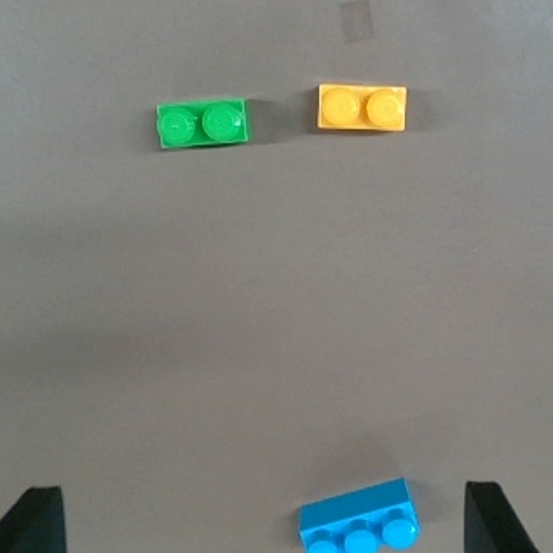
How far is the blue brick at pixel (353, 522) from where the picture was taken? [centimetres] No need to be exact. ~54 centimetres
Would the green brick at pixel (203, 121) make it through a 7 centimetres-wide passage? yes
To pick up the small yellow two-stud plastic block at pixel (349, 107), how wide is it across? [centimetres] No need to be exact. ~3 centimetres
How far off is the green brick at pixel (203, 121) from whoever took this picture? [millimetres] ~470 millimetres
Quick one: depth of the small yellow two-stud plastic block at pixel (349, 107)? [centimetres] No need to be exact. ~48 centimetres
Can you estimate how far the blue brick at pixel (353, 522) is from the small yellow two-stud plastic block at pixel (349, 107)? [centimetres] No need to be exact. ~33 centimetres
